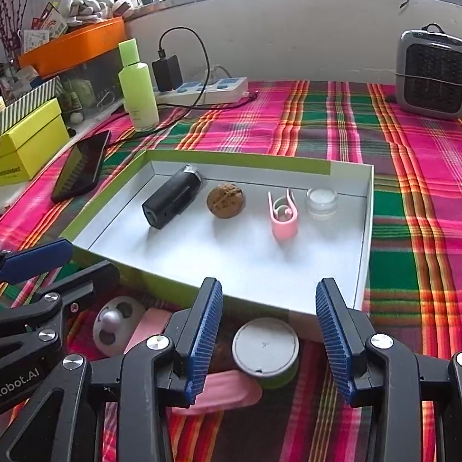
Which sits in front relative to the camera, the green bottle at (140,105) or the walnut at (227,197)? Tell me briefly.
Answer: That would be the walnut.
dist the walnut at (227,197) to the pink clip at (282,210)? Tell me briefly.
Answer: About 4.7cm apart.
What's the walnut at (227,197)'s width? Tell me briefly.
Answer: Around 3.0cm across.
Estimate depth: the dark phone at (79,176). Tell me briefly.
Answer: Its depth is about 33.7cm.
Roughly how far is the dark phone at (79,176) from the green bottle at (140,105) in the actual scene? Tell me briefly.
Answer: That's roughly 15.0cm.
